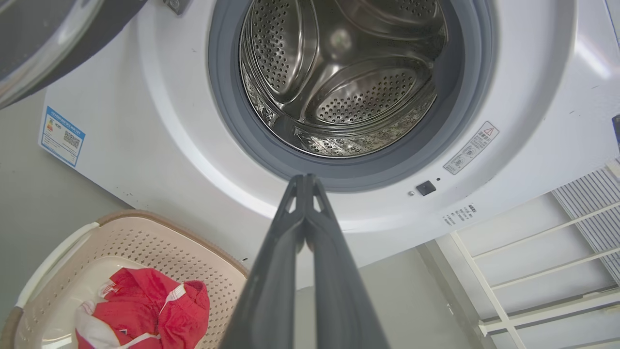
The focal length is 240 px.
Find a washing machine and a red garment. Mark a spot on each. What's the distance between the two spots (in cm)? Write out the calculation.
Washing machine: pixel (436, 101), depth ≈ 33.9 cm
Red garment: pixel (153, 310), depth ≈ 35.4 cm
Difference in the image plane ≈ 51.9 cm
Depth difference = 35.4 − 33.9 = 1.5 cm
Distance = √(difference in the image plane² + depth difference²) = √(51.9² + 1.5²) = 51.9 cm
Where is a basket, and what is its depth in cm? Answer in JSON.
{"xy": [132, 240], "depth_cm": 40.7}
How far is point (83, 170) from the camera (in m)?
0.436
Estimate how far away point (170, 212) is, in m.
0.466
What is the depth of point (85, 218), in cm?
43.5
